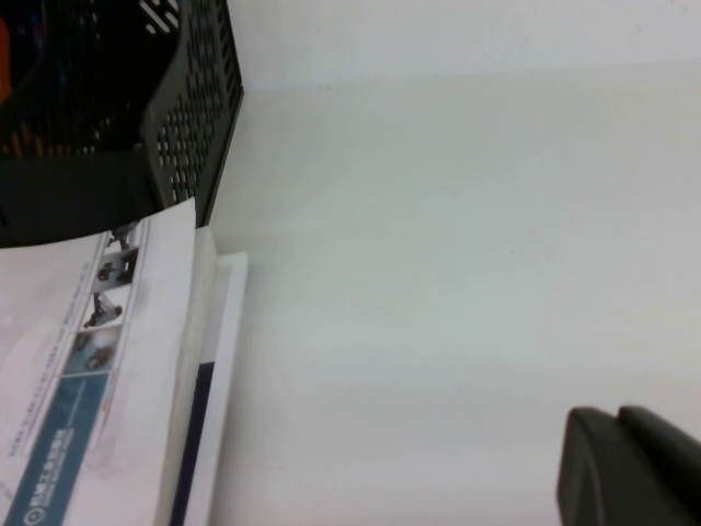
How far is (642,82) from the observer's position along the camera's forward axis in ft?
1.752

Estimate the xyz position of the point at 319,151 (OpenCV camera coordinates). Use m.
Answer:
(-0.021, -0.093, 0.488)

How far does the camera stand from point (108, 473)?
251mm

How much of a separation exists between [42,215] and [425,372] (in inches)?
8.40

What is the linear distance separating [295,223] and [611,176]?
20.8 centimetres

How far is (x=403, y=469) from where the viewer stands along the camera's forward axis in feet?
0.924

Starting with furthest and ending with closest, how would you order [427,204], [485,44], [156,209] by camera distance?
[485,44] → [427,204] → [156,209]

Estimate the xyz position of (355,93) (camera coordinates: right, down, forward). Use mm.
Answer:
(6, -153, 554)

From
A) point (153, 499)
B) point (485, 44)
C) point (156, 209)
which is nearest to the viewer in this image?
point (153, 499)

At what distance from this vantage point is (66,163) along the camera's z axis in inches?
12.86

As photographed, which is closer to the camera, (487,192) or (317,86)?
(487,192)

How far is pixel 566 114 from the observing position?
1.651 ft

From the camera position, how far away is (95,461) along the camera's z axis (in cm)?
25.5

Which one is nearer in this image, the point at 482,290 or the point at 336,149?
the point at 482,290

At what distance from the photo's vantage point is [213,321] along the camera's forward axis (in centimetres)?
33.4

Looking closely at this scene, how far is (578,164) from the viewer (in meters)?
0.450

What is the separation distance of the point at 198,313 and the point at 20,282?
0.110 meters

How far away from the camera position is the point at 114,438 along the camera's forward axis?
0.863ft

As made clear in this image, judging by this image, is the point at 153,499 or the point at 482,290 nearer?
the point at 153,499

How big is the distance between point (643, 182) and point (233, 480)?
315mm

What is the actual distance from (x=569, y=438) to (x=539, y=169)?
0.360m

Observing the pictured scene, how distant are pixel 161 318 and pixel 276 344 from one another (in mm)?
63

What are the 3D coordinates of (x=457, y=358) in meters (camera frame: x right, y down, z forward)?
(0.054, 0.040, 0.326)
